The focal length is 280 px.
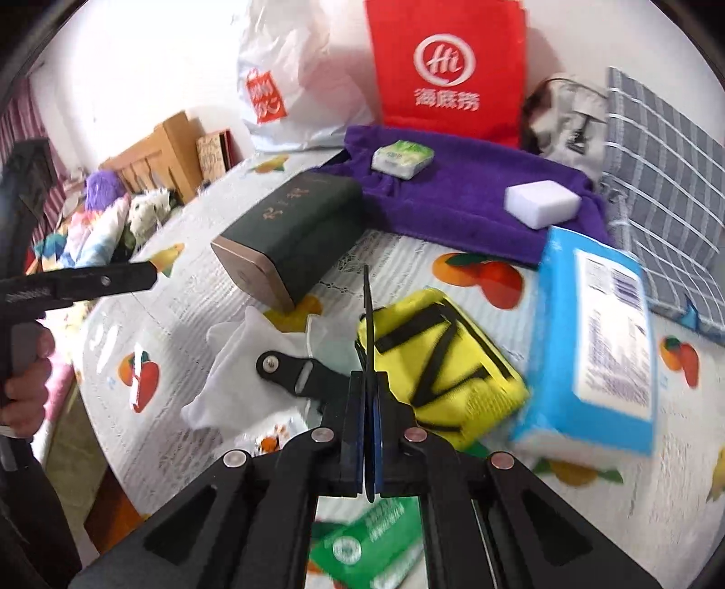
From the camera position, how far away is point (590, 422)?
0.090 metres

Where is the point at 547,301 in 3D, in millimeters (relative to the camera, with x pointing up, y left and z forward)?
(-3, -121, 155)

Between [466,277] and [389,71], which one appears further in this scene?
[389,71]

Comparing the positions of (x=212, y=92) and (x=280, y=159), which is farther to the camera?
(x=212, y=92)

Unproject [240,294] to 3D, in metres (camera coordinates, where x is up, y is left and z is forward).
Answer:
(0.000, 0.117, 0.250)

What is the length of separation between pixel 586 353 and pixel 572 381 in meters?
0.020

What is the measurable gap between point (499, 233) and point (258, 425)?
0.754ft

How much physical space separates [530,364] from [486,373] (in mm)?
44

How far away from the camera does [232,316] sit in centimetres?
23.3

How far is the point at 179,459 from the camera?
15.3 centimetres

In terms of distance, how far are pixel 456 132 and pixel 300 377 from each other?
1.323ft

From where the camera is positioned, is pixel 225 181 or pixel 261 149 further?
pixel 261 149

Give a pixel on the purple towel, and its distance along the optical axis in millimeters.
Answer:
(463, 195), 298 millimeters

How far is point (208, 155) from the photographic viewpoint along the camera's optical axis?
28.79 inches

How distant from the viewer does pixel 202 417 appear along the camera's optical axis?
14.3 centimetres

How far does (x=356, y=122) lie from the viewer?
0.410 m

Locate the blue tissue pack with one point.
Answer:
(594, 344)

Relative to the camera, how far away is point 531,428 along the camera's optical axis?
0.105 metres

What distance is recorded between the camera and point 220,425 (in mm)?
140

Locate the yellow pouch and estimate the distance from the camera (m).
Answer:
[449, 363], 0.157 m
